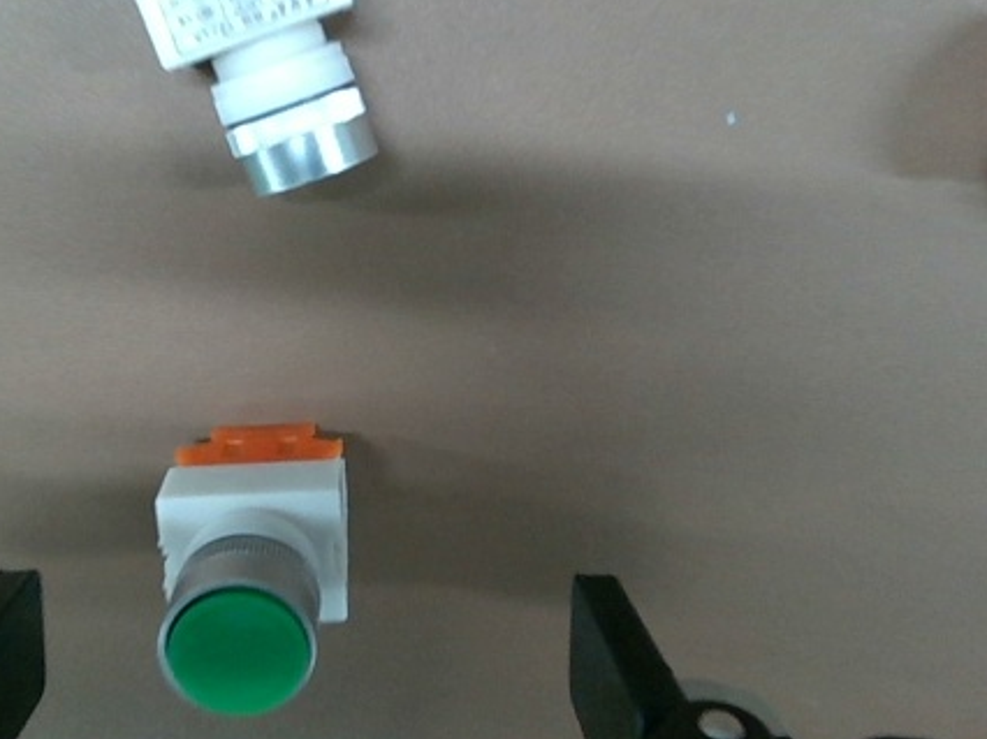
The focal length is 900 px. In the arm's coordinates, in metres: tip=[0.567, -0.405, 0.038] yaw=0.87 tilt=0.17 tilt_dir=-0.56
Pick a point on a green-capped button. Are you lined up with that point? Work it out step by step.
Green-capped button: pixel (244, 584)
Going straight down, the gripper lands at: (310, 595)
Gap right in the image ≈ -0.011 m
Gap up in the image ≈ 0.007 m
Image right, in the arm's axes = (cos(yaw), sin(yaw)) = (cos(0.87), sin(0.87)) = (0.645, 0.764)
Image up, in the arm's axes = (-sin(yaw), cos(yaw)) = (-0.764, 0.645)
Move = gap right × image right + gap up × image up = -0.011 × (0.645, 0.764) + 0.007 × (-0.764, 0.645) = (-0.012, -0.004) m
Goal = tip + move = (0.567, -0.405) + (-0.012, -0.004) = (0.555, -0.409) m
Distance to move = √((-0.012)² + (-0.004)²) = 0.013 m
Lined up (within 0.02 m)? 0.013 < 0.02, so yes
